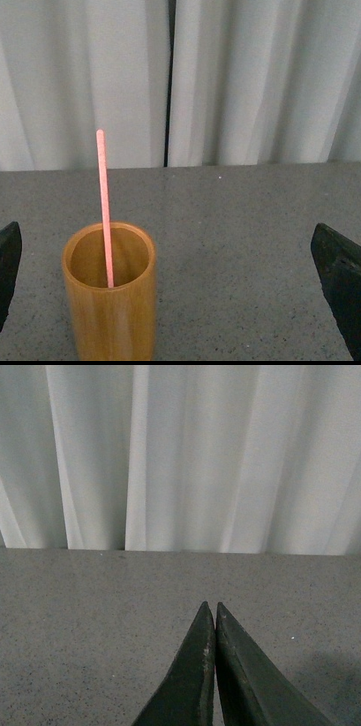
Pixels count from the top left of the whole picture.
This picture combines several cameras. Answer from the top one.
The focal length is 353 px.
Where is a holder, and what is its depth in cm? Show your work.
Position in the image: (110, 326)
Edges: (66, 291), (155, 291)
Span in the image = 155 − 66 = 89 px
Physical span ≈ 7.3 cm
Depth = focal length × physical span / span in the image = 353 × 7.3 / 89 = 29.0 cm
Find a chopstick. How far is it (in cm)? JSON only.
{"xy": [105, 203], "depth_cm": 32.9}
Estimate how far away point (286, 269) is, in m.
0.443
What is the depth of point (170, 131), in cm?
64.1
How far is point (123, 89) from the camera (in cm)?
58.6
